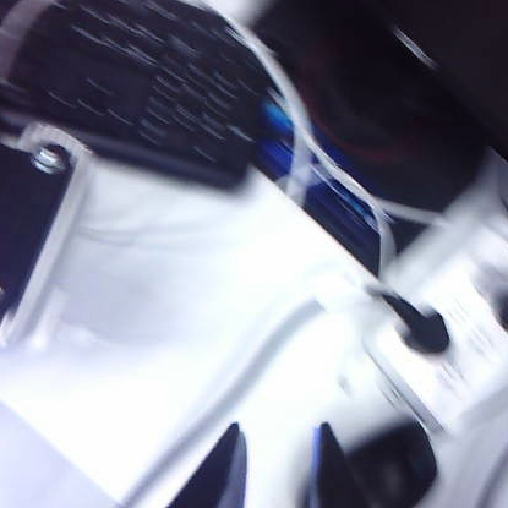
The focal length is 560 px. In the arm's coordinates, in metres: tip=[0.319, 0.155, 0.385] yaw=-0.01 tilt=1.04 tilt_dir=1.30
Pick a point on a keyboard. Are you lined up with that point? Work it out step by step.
Keyboard: pixel (137, 70)
Going straight down, the gripper lands at: (124, 458)
Offset right in the picture ≈ -0.038 m (measured parallel to the ground, though from here the point appears right of the landing spot)
Offset up in the picture ≈ 0.251 m
Picture right, in the arm's axes = (cos(yaw), sin(yaw)) = (cos(-0.01), sin(-0.01)) = (1.000, -0.010)
Picture up, in the arm's axes = (-sin(yaw), cos(yaw)) = (0.010, 1.000)
Move = offset right × picture right + offset up × picture up = -0.038 × (1.000, -0.010) + 0.251 × (0.010, 1.000) = (-0.035, 0.251) m
New position = tip + move = (0.319, 0.155) + (-0.035, 0.251) = (0.284, 0.406) m
Length of the move = √((-0.035)² + 0.251²) = 0.253 m
Lined up (within 0.02 m)? 0.253 ≥ 0.02, so no
